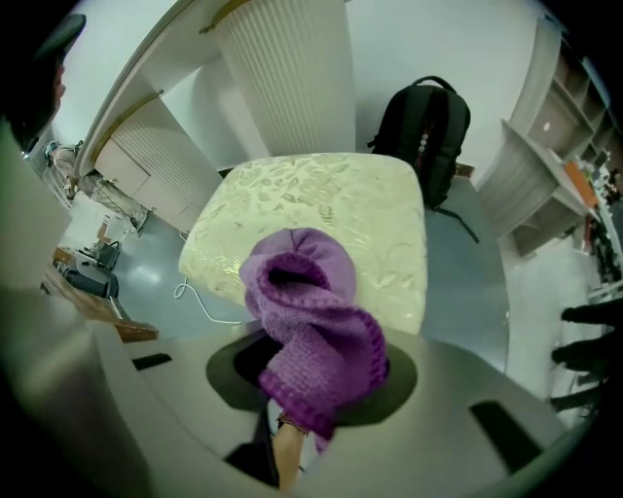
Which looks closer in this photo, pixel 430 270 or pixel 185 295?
pixel 430 270

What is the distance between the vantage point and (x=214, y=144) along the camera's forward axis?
0.707 meters

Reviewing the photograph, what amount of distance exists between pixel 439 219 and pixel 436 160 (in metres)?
0.281

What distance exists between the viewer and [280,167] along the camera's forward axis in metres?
0.206

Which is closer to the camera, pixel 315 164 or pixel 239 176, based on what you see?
pixel 315 164

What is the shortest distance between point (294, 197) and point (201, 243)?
14.8 centimetres

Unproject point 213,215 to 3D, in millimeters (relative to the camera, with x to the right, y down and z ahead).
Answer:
(-150, -47, 197)

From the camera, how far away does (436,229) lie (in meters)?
0.529

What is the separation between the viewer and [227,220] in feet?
0.604

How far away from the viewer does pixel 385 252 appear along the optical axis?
0.414ft

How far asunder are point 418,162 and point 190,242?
0.786 metres

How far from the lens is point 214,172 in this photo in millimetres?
653

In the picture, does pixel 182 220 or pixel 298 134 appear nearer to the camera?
pixel 298 134

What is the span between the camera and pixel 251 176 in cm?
21.4

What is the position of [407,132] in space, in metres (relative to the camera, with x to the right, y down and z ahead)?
(0.308, -0.369, 0.354)

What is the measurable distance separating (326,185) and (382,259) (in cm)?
10.8

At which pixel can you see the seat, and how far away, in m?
(340, 213), 0.151 m

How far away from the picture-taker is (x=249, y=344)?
62 millimetres

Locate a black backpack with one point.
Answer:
[423, 125]

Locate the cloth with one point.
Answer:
(317, 336)
